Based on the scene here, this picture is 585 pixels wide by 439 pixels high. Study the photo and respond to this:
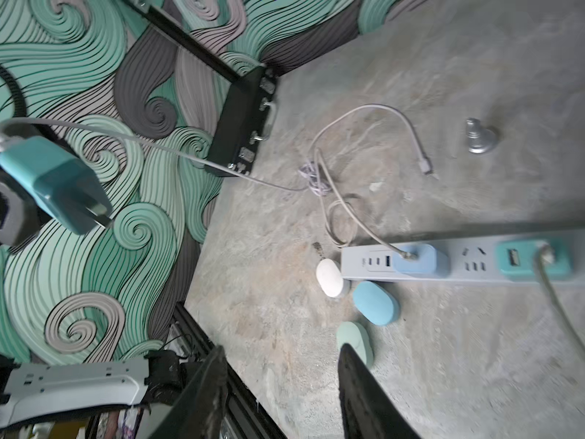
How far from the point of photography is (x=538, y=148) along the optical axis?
0.282m

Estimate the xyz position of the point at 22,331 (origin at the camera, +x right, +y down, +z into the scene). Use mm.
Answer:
(-663, 257, 560)

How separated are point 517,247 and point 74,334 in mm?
926

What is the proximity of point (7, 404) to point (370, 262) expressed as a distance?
0.531 m

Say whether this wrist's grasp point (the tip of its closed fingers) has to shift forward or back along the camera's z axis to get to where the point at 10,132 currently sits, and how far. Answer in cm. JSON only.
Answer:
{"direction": "forward", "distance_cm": 5.5}

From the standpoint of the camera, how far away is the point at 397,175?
1.244 feet

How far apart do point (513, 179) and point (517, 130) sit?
56 millimetres

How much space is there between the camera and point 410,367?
12.04 inches

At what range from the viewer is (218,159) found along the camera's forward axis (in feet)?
2.287

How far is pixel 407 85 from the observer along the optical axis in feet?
1.347

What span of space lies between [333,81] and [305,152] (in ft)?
0.508

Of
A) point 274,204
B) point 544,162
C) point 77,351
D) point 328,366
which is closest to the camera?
point 544,162

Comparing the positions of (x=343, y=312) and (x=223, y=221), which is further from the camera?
(x=223, y=221)

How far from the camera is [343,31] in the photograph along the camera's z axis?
1.790 ft

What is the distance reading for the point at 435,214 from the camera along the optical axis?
332mm

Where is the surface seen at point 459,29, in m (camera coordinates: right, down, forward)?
(0.244, -0.261, 0.377)

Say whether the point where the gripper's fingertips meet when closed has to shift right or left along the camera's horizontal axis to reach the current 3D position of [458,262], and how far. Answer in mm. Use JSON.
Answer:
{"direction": "right", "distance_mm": 181}

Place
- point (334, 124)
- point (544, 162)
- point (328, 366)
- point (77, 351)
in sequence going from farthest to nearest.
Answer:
point (77, 351)
point (334, 124)
point (328, 366)
point (544, 162)

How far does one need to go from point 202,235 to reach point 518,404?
0.779 meters

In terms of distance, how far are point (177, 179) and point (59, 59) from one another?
0.365 meters

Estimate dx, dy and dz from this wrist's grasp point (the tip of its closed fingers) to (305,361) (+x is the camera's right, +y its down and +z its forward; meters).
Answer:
(0.026, 0.163, 0.306)

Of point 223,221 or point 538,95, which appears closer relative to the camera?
point 538,95

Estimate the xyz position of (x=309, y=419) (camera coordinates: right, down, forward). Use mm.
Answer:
(24, 276, 372)

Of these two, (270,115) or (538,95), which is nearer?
(538,95)

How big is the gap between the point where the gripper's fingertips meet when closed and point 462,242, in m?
0.263

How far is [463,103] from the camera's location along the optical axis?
13.61 inches

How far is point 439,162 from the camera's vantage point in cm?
34.5
